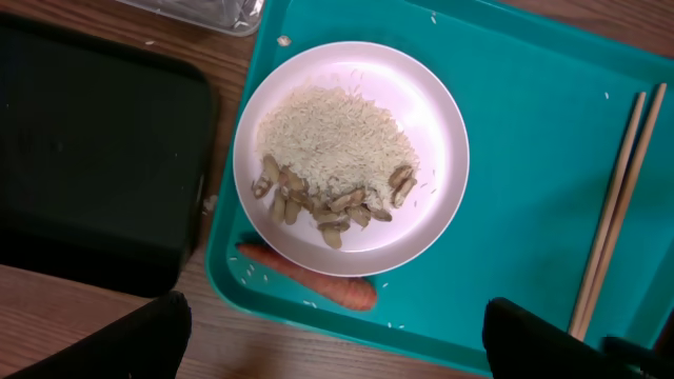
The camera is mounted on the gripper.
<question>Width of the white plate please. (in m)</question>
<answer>0.189 metres</answer>
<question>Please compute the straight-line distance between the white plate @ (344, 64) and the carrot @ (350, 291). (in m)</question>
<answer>0.186 metres</answer>
